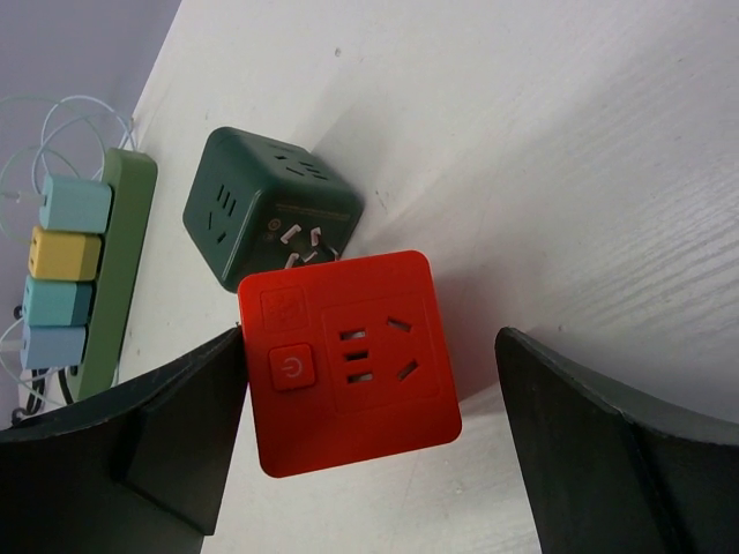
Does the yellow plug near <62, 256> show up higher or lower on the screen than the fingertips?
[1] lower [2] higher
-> [2] higher
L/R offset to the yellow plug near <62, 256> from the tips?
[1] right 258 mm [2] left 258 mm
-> [2] left 258 mm
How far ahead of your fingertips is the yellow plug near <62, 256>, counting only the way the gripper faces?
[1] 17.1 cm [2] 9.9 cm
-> [1] 17.1 cm
